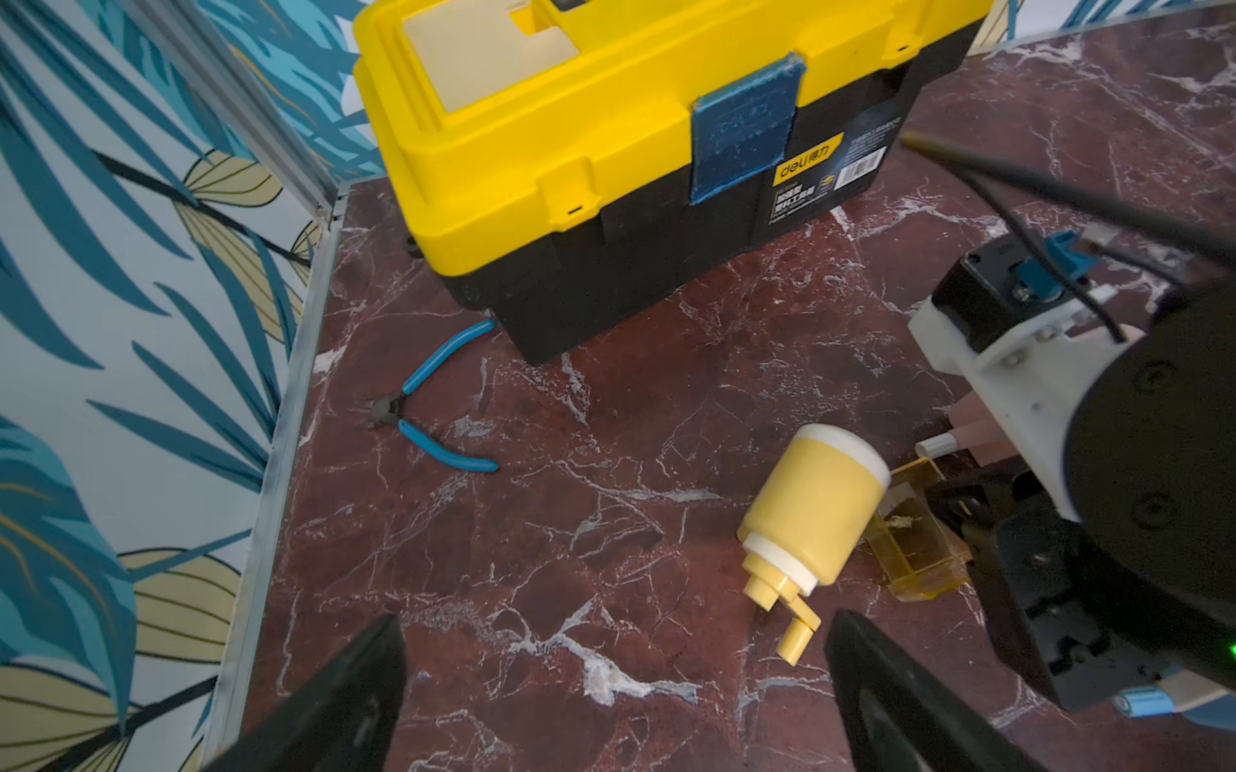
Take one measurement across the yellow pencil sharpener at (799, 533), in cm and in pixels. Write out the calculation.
Physical size ≈ 8.7 cm
Edges: (763, 609), (850, 432)
Size in pixels = √((850 − 763)² + (609 − 432)²) = 197 px
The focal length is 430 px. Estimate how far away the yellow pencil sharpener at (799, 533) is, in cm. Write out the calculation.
Distance from the camera = focal length × physical size / size in pixels = 430 × 8.7 / 197 = 19.0 cm
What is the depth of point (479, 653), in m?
0.264
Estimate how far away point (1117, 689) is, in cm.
14.9
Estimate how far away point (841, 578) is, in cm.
25.9
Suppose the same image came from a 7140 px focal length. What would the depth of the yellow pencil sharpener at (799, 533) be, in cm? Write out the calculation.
Distance from the camera = focal length × physical size / size in pixels = 7140 × 8.7 / 197 = 315.3 cm
